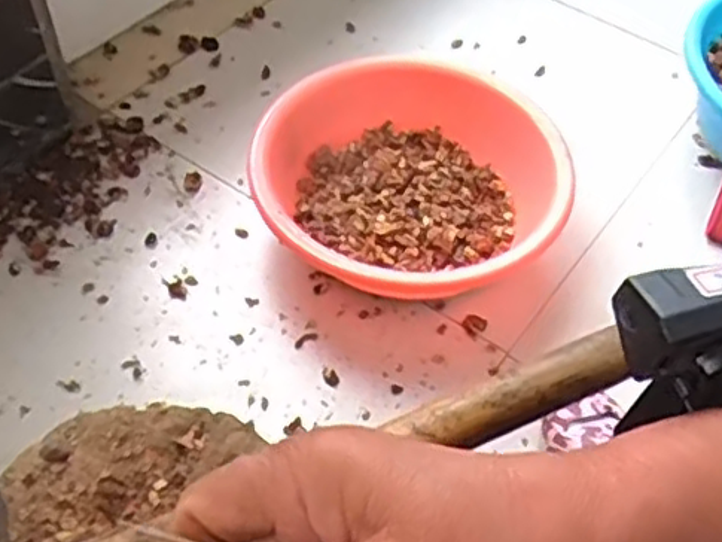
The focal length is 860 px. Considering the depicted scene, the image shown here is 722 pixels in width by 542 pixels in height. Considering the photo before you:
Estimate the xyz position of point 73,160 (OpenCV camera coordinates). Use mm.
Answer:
(-346, -134, 1060)

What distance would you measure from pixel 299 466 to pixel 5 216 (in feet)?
2.822

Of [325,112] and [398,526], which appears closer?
[398,526]

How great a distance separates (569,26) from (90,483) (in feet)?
3.560

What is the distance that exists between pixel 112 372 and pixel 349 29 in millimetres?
623

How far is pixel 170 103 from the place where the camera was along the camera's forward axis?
3.736ft

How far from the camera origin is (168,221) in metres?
1.007

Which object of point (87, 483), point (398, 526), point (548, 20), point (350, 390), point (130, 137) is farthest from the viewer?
point (548, 20)

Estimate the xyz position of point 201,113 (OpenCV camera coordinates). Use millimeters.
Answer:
(-206, -204, 1132)

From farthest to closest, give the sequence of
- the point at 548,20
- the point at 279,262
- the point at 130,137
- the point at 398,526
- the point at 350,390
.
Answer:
the point at 548,20 → the point at 130,137 → the point at 279,262 → the point at 350,390 → the point at 398,526

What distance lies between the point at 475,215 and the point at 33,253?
49.8 centimetres

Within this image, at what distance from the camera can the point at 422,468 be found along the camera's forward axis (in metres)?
0.236

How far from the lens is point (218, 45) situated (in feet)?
3.989

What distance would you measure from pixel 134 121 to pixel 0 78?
0.173m

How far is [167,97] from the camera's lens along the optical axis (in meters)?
1.148

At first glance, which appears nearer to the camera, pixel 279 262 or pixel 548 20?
pixel 279 262

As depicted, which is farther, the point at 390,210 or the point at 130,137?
the point at 130,137

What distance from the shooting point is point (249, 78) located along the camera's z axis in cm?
117.9

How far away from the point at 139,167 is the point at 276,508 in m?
0.874

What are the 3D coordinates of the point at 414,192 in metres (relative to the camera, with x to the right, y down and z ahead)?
(0.062, -0.091, 1.001)

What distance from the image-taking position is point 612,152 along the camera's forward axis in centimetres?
136.5

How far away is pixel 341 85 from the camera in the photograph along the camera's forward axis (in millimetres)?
1034

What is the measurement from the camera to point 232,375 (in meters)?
0.887
